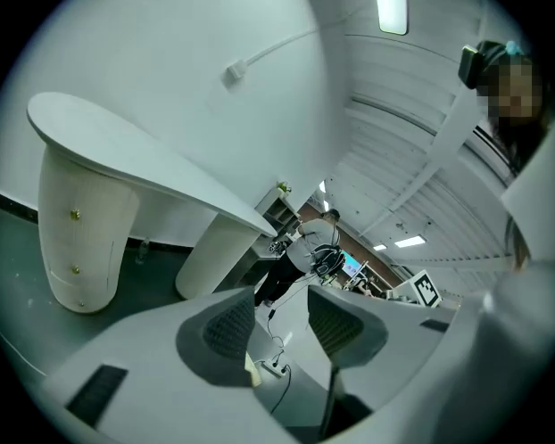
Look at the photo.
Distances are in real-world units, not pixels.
* **direct distance point (302, 295)–point (343, 168):** 3.0 meters
* **farther object (point (343, 209) | point (302, 295)):** point (343, 209)
* **camera-to-point (358, 154) distance:** 2.0 meters
* **point (343, 168) depth from viewpoint:** 2.7 meters
* **depth to point (248, 168):** 1.0 meters
* **lens-to-point (297, 332) distance:** 1.6 meters
* **estimated depth of point (347, 205):** 4.1 meters
* **distance from point (343, 209) to point (248, 168):** 4.3 meters
